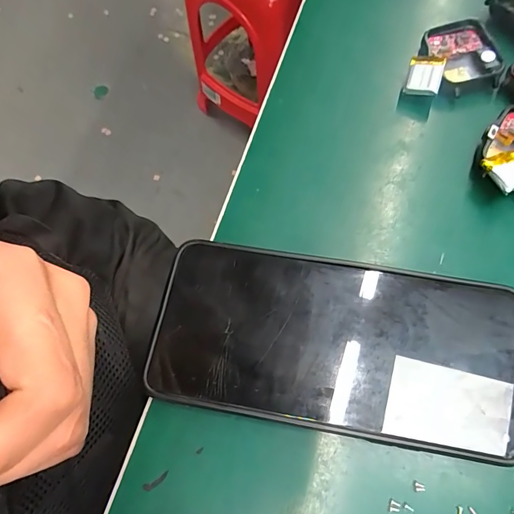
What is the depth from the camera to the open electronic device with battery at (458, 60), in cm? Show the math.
Opposite edges: (408, 67), (504, 67)
Actual span across the line of sight ≈ 5.5 cm
Span in pixels = 504 - 408 = 96 px
Focal length ≈ 380 px
Distance from the camera = focal length * actual span / span in pixels = 380 * 5.5 / 96 = 21.8 cm
